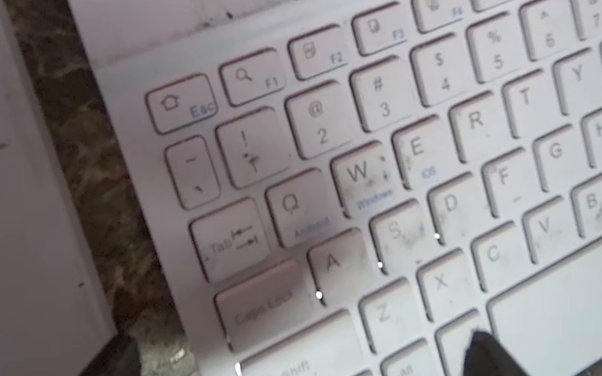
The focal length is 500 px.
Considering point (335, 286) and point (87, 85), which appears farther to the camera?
point (335, 286)

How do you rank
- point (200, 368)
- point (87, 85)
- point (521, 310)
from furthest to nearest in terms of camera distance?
point (521, 310) > point (200, 368) > point (87, 85)

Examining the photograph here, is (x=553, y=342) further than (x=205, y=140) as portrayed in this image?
Yes

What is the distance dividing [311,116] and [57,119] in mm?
57

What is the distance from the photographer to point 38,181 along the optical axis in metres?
0.107

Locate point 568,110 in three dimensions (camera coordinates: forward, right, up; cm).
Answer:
(14.2, 7.6, 2.1)

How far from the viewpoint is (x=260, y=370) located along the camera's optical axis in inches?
5.31

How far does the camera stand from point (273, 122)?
0.390ft

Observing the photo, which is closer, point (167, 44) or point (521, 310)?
point (167, 44)

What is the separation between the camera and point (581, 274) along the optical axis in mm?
156

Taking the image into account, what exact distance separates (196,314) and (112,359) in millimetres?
34

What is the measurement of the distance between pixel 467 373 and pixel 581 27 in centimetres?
9.4

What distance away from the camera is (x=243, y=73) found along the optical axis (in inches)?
4.49

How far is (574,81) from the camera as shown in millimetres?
140

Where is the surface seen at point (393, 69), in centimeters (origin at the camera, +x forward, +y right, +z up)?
(12.3, 2.3, 2.8)

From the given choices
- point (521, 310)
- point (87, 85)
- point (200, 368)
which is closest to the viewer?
point (87, 85)

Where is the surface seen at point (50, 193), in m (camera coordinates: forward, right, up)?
(0.108, -0.053, 0.000)

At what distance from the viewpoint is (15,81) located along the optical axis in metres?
0.099

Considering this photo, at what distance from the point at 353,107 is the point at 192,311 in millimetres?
59

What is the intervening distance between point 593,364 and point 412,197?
0.082m

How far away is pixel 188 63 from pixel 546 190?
105mm

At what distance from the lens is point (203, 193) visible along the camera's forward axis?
119 mm

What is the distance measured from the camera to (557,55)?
13.7 centimetres
